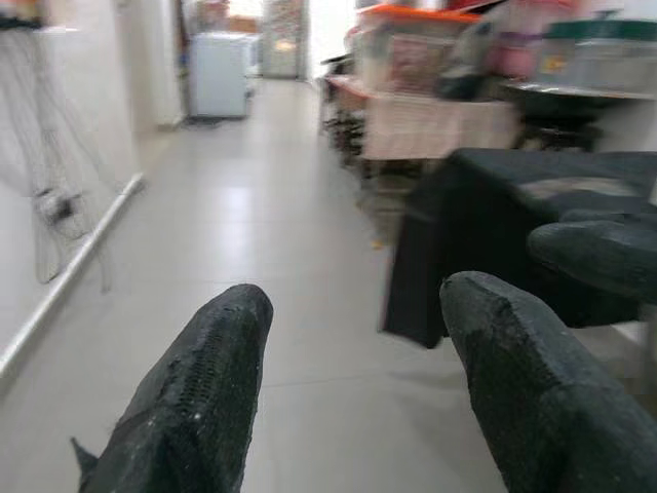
Question: what is distance of the point at (214, 416) to the camera
Answer: ~6.5 centimetres.

Question: Please determine how far apart the point at (265, 305) and the point at (216, 343) are.
Answer: ~2.2 centimetres.

Question: Estimate the distance that separates the point at (408, 257) and the point at (113, 445).
Answer: ~87.3 centimetres.

